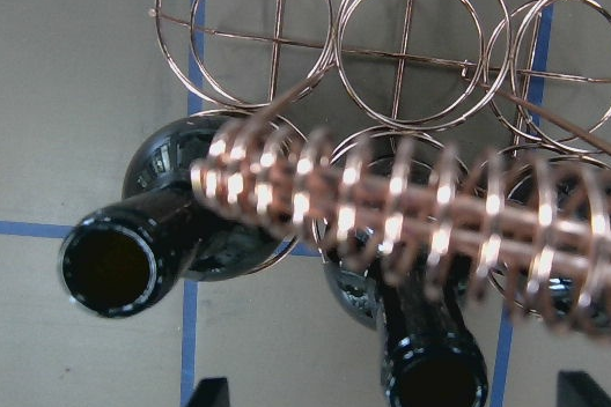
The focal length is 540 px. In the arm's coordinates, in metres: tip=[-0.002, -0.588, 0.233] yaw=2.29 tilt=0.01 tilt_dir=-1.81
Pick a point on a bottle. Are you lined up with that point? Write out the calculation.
Bottle: pixel (127, 252)
Where the gripper would land: (389, 382)
Offset right in the image: about -0.066 m
Offset up in the image: about 0.046 m
Image right, in the arm's axes = (cos(yaw), sin(yaw)) = (cos(2.29), sin(2.29)) = (-0.659, 0.752)
Image up, in the arm's axes = (-sin(yaw), cos(yaw)) = (-0.752, -0.659)
Move = offset right * image right + offset up * image up = -0.066 * (-0.659, 0.752) + 0.046 * (-0.752, -0.659) = (0.009, -0.080) m
Goal = tip + move = (-0.002, -0.588) + (0.009, -0.080) = (0.007, -0.668) m
Length of the move = sqrt(0.009^2 + (-0.080)^2) = 0.081 m
Lined up (within 0.02 m)? 0.081 >= 0.02, so no
